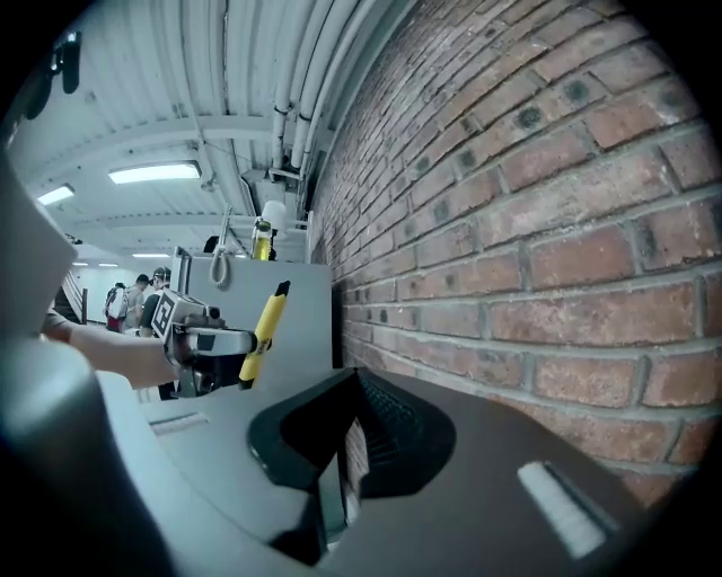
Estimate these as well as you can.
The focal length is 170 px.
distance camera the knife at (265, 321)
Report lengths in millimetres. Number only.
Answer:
191
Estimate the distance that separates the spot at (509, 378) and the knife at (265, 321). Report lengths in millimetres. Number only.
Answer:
306
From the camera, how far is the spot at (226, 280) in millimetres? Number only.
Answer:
452
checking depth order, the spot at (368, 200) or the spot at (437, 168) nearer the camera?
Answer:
spot at (437, 168)
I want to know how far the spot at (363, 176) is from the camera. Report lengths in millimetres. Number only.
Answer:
548
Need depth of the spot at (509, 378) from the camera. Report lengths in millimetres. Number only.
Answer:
153
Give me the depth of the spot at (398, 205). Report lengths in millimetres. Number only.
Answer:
368
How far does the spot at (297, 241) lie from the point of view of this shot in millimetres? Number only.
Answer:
1294
